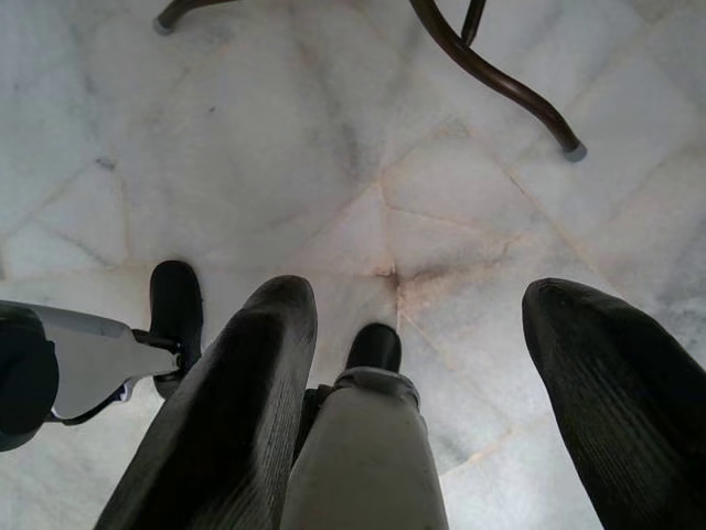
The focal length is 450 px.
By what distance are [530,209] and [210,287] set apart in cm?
46.6

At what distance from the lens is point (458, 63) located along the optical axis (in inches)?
18.72

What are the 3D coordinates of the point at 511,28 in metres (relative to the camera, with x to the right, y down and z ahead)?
(0.225, -0.332, 0.625)

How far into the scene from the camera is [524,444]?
0.607 metres

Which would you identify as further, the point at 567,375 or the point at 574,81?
the point at 574,81

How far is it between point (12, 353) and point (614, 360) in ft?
1.161

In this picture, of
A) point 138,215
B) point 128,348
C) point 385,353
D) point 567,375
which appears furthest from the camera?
point 138,215

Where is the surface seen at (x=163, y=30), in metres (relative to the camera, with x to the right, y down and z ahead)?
(-0.282, -0.346, 0.657)

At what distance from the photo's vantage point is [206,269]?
0.638 m

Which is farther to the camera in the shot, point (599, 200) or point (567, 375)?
point (599, 200)

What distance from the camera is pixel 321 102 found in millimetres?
638

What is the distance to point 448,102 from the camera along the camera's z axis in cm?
62.8

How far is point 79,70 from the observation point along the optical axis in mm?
663

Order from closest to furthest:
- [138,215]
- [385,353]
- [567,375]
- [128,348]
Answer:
[567,375]
[128,348]
[385,353]
[138,215]

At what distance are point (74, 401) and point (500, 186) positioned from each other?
1.811ft

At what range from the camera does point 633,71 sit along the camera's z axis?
0.615 metres

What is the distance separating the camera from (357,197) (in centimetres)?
63.0

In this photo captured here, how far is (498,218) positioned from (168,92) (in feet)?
1.685

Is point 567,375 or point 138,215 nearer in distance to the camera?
point 567,375

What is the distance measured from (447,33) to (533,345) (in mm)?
434

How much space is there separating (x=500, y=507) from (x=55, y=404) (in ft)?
1.814

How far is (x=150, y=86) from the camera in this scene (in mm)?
655

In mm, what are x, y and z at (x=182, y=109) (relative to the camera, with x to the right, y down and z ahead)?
(-251, -224, 650)
